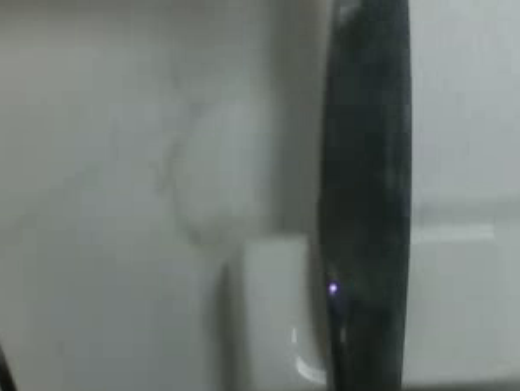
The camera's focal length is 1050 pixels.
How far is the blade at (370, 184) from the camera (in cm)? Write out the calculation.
Physical size ≈ 1.4 cm
Endpoints: (322, 183), (409, 185)
Size in the image = √((409 − 322)² + (185 − 183)²) = 87 px
Distance from the camera = focal length × physical size / size in the image = 1050 × 1.4 / 87 = 16.9 cm
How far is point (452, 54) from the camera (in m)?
0.218
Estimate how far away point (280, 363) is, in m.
0.197
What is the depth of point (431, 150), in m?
0.214
